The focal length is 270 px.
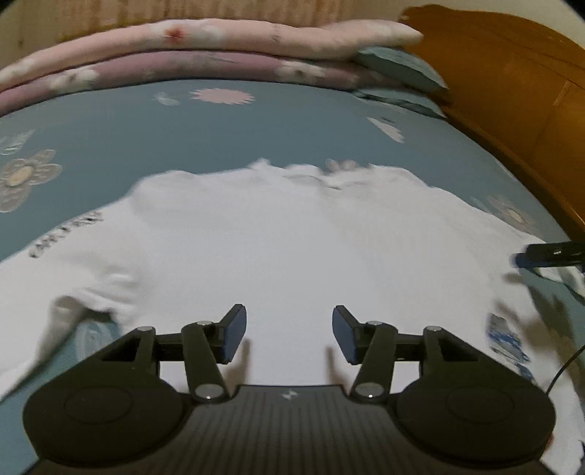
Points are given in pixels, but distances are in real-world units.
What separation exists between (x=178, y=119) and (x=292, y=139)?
218 millimetres

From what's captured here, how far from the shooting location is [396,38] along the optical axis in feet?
2.33

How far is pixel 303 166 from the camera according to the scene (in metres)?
0.37

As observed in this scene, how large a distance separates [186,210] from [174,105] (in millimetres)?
380

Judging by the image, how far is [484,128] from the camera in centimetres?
78.3

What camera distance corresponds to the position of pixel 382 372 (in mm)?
70

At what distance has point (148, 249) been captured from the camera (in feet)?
0.72

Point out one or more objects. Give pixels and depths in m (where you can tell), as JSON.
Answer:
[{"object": "blue flowered bedsheet", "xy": [110, 131], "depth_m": 0.378}, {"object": "wooden headboard", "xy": [512, 91]}]

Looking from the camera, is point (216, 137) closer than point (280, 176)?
No

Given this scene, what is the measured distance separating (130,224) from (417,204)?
14.25 inches

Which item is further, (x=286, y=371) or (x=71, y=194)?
(x=71, y=194)

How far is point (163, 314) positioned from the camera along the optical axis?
0.592 ft

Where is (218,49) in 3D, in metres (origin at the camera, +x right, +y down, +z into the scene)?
(-0.229, -0.628, 0.678)

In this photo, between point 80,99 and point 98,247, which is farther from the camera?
point 80,99

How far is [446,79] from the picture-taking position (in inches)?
36.06

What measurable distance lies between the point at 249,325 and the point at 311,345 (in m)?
0.05

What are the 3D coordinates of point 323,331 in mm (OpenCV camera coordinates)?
(25, 65, 200)

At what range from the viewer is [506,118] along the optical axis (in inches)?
26.62
